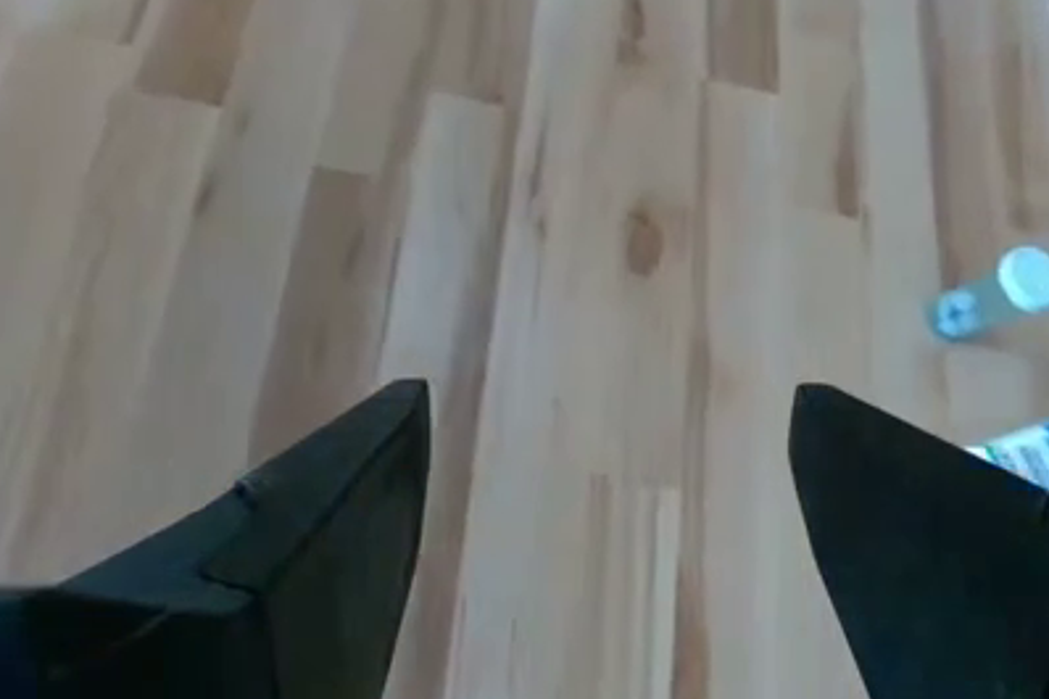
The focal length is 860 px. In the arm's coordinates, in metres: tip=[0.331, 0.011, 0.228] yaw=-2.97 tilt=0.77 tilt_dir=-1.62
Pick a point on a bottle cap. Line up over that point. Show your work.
Bottle cap: pixel (1031, 273)
Going straight down, the gripper lands at: (444, 566)
Gap right in the picture ≈ 0.240 m
Gap up in the picture ≈ 0.119 m
Picture right, in the arm's axes = (cos(yaw), sin(yaw)) = (cos(-2.97), sin(-2.97)) = (-0.985, -0.171)
Picture up, in the arm's axes = (-sin(yaw), cos(yaw)) = (0.171, -0.985)
Move = gap right × picture right + gap up × picture up = 0.240 × (-0.985, -0.171) + 0.119 × (0.171, -0.985) = (-0.216, -0.158) m
Goal = tip + move = (0.331, 0.011) + (-0.216, -0.158) = (0.115, -0.147) m
Length of the move = √((-0.216)² + (-0.158)²) = 0.268 m
Lined up before moving (within 0.02 m)? 0.268 ≥ 0.02, so no
